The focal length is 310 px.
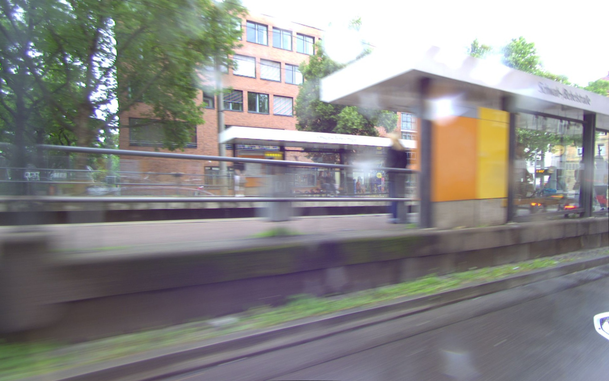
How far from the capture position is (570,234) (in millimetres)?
7104

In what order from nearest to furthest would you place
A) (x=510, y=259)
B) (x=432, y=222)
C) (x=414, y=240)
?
1. (x=414, y=240)
2. (x=432, y=222)
3. (x=510, y=259)

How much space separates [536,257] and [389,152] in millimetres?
4004

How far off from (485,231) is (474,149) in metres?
1.40

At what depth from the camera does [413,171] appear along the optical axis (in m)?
5.31

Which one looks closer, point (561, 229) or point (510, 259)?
point (510, 259)

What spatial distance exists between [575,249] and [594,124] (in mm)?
4418

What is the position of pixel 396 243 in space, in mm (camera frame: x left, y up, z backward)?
(-1273, -691, -4438)

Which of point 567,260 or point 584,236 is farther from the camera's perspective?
point 584,236

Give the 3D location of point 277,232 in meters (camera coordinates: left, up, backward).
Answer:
(0.38, -0.48, -3.96)

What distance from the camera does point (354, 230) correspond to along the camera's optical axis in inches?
202

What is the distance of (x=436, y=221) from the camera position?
5.07m

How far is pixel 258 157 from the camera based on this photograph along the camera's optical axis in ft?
46.7

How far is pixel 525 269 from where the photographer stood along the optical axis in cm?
564

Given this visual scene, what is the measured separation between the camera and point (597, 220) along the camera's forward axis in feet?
25.9

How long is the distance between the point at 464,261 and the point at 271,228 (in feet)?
11.9

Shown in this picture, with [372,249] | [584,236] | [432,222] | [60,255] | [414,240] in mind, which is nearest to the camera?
[60,255]

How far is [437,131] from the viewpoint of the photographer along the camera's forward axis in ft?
16.3

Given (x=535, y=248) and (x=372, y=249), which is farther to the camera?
(x=535, y=248)

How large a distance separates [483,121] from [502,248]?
2.34 metres

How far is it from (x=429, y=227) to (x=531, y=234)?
290 centimetres

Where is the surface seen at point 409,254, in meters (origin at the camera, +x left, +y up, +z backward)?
(-1.50, -0.86, -4.57)

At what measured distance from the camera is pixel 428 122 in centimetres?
491
